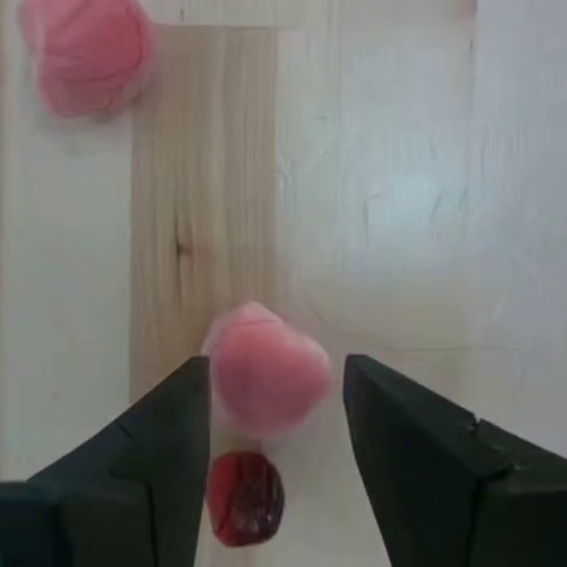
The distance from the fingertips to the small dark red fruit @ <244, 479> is 3.5 cm.
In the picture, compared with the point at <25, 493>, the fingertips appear higher.
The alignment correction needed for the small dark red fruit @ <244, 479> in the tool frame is 0.7 cm left and 3.3 cm down.
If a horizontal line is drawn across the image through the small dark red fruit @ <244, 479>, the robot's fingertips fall above it.
